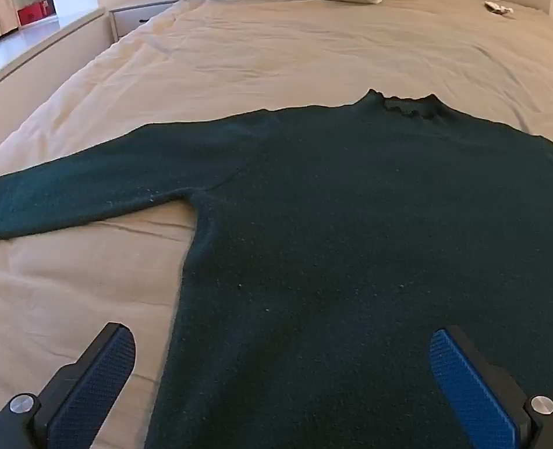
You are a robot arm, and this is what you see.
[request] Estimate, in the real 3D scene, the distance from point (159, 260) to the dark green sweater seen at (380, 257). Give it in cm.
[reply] My estimate is 24.3 cm.
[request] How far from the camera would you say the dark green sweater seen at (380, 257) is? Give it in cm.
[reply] Looks like 37.1 cm.
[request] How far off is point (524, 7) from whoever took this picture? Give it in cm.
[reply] Around 166.0 cm.
